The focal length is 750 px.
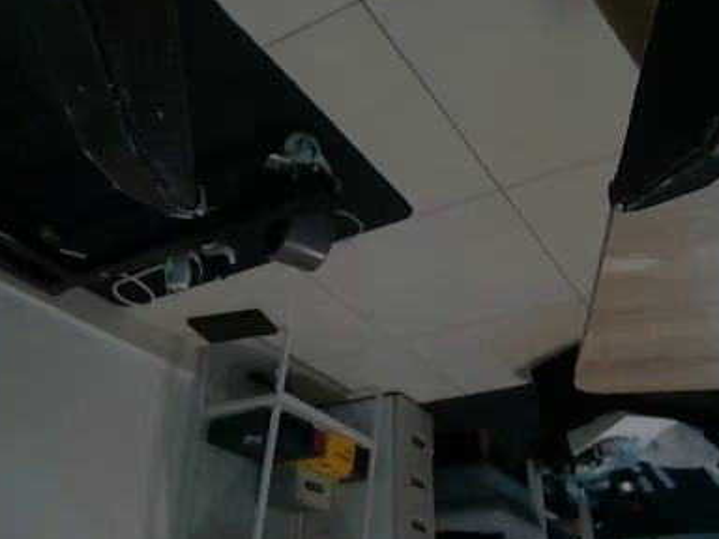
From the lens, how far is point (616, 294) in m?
0.441

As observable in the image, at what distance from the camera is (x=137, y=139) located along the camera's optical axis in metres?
0.084

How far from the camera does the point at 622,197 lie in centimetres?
10.9

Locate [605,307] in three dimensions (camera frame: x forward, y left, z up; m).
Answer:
(0.455, -0.150, -0.024)

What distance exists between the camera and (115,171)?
0.090 metres

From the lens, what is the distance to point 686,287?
43.4 cm

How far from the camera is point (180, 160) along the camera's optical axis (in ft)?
0.339

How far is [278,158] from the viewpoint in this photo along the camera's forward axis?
1.290 metres

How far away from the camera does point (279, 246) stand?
4.561ft

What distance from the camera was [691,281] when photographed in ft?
1.401
